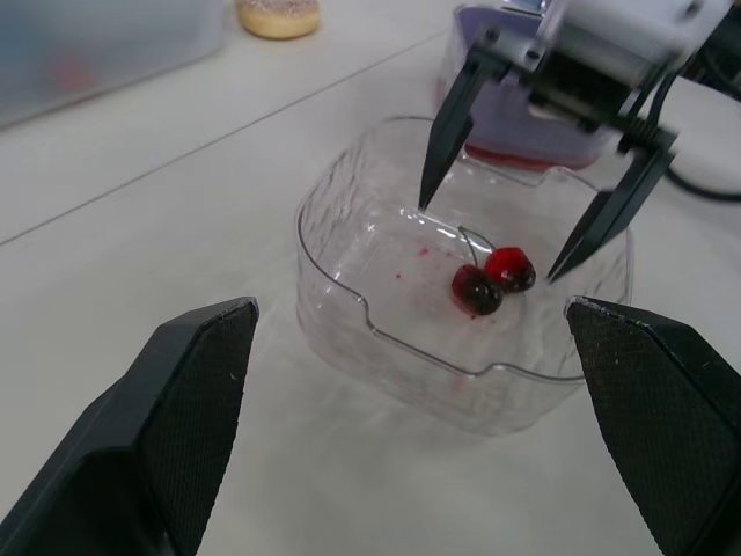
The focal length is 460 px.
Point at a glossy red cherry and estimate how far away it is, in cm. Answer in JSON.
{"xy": [477, 294], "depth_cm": 25.8}
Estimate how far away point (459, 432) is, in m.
0.23
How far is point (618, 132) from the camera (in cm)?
18.5
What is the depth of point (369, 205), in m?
0.30
